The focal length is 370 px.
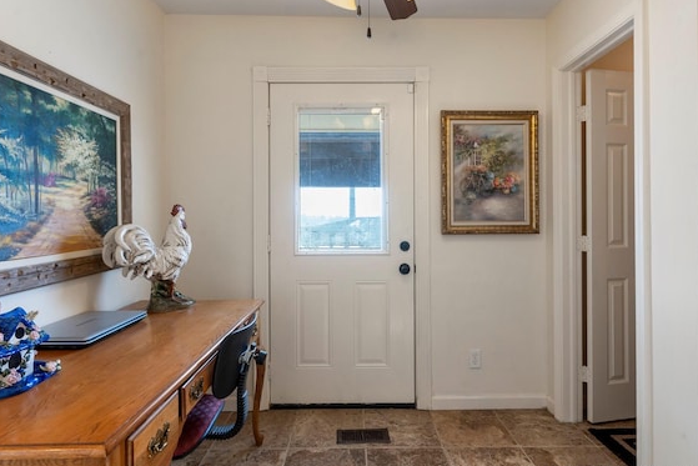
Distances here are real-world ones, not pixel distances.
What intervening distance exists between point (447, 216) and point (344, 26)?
1336mm

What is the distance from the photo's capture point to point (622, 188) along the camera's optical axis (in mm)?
2117

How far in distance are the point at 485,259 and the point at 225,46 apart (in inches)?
81.7

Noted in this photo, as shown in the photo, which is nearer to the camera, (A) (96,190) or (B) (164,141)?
(A) (96,190)

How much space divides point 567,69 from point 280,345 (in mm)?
2370

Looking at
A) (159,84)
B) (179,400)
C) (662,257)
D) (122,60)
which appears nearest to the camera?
(179,400)

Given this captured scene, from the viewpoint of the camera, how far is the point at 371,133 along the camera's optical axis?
231 centimetres

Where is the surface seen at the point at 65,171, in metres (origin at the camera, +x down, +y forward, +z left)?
(-0.24, 1.45, 1.09)

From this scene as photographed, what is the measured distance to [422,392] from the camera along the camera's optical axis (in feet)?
7.68

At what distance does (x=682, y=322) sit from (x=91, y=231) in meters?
2.36

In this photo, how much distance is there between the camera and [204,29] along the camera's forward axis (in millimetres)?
2262

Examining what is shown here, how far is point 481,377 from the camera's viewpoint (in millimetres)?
2364

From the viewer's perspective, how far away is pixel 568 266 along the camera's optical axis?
214 centimetres

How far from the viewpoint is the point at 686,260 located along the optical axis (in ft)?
4.36

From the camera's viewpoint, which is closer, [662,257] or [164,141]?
[662,257]

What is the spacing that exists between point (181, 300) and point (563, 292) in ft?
6.84

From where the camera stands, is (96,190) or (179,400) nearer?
(179,400)

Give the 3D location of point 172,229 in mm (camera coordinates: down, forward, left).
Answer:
(-20, 1774, 829)

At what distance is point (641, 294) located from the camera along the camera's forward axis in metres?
1.54

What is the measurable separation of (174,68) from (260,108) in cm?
58

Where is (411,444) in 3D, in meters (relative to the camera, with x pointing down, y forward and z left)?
(1.11, 2.00, -0.33)

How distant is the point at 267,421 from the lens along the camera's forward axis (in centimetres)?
224

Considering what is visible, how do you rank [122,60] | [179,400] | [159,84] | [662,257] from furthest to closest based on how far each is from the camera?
[159,84] → [122,60] → [662,257] → [179,400]
